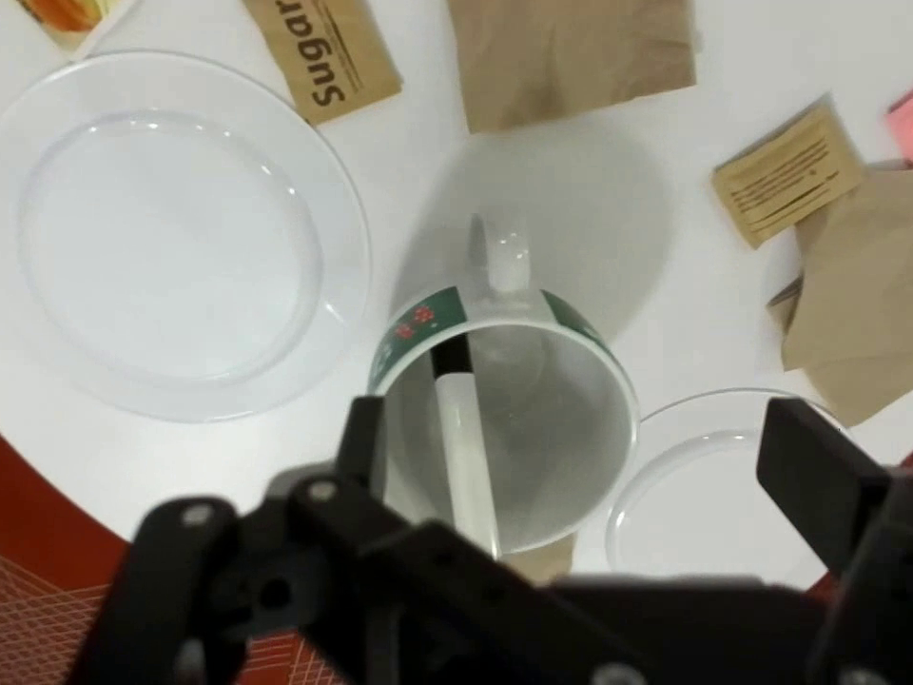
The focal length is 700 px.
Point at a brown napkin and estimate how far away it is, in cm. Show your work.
Pixel: (563, 58)
Opposite edges: (459, 66), (691, 46)
Size in the image = √((691 − 459)² + (66 − 46)²) = 233 px
Real size ≈ 10.5 cm
Depth = focal length × real size ÷ size in the image = 700 × 10.5 ÷ 233 = 31.5 cm
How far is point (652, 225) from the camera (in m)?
0.357
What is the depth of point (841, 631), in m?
0.076
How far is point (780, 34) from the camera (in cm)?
32.2
